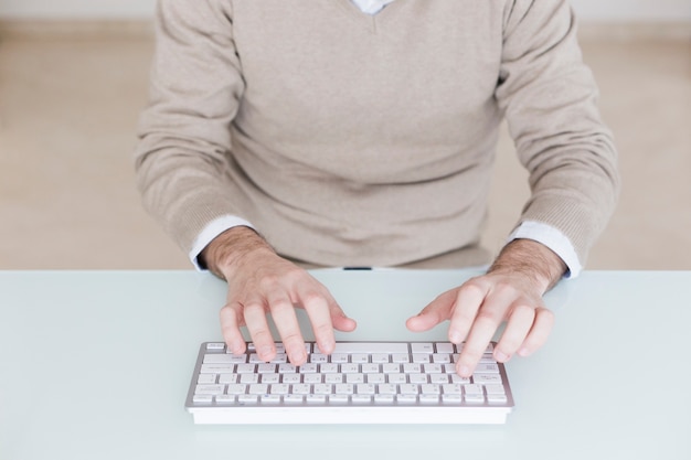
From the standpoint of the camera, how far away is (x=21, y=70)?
3768mm

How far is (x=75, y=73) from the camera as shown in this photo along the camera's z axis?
3.73 meters

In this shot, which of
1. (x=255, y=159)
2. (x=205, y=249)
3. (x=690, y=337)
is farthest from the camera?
(x=255, y=159)

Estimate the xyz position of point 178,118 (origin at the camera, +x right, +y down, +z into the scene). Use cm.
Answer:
(-25, -16, 123)

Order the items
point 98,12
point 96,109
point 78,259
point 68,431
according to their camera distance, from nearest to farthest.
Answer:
point 68,431
point 78,259
point 96,109
point 98,12

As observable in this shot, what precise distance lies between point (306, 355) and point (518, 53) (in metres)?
0.64

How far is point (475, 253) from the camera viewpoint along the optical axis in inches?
56.8

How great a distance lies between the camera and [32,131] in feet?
10.3

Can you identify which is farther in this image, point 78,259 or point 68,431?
point 78,259

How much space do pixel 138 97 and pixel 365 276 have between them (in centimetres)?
271

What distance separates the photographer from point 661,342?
87 centimetres

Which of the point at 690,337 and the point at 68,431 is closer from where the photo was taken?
the point at 68,431

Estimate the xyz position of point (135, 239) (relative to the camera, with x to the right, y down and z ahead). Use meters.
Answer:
(-0.63, 0.03, 2.53)

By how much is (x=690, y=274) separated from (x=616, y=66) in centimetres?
296

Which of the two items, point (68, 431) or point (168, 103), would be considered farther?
point (168, 103)

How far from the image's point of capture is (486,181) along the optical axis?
145 centimetres

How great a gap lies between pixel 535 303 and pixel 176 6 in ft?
2.24

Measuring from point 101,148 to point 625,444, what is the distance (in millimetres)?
2637

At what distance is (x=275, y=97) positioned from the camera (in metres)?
1.27

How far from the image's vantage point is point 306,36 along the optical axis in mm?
1228

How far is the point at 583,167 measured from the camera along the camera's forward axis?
1152mm

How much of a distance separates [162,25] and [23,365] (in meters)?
0.59

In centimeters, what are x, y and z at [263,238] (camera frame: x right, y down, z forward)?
(-10, 1, 107)
